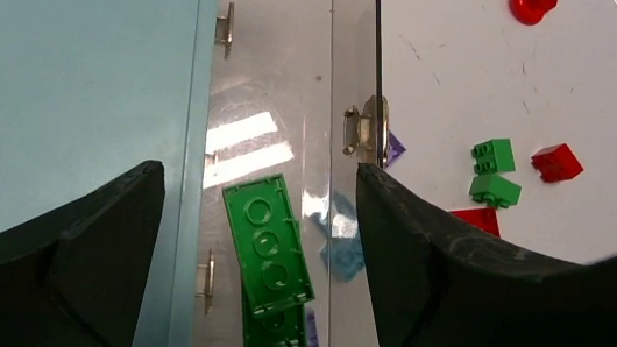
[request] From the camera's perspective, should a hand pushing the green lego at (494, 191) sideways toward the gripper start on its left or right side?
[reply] Right.
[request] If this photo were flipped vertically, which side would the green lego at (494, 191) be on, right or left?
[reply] Right.
